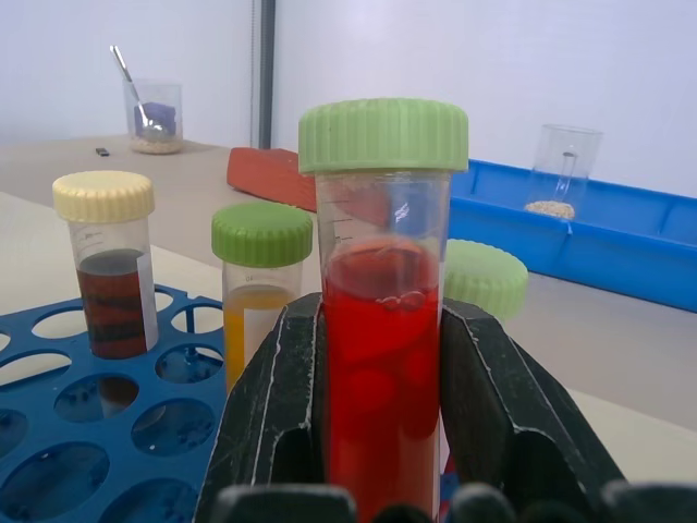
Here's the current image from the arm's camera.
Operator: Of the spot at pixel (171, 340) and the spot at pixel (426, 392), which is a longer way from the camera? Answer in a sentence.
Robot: Of the spot at pixel (171, 340) and the spot at pixel (426, 392), the one sitting further away is the spot at pixel (171, 340).
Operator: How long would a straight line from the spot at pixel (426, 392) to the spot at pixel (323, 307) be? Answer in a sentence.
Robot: A string stretched from the spot at pixel (426, 392) to the spot at pixel (323, 307) would measure 0.026 metres.
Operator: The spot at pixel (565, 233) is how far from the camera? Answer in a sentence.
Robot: Relative to the camera, the spot at pixel (565, 233) sits at a depth of 0.360 metres.
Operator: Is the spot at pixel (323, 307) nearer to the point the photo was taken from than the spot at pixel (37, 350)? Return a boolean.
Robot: True
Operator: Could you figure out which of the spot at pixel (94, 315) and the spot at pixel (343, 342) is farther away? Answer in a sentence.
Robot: Seen from the camera, of the spot at pixel (94, 315) and the spot at pixel (343, 342) the further one is the spot at pixel (94, 315).
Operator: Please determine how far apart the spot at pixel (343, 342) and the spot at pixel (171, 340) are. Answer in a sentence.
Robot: The actual distance between the spot at pixel (343, 342) and the spot at pixel (171, 340) is close to 0.140 metres.
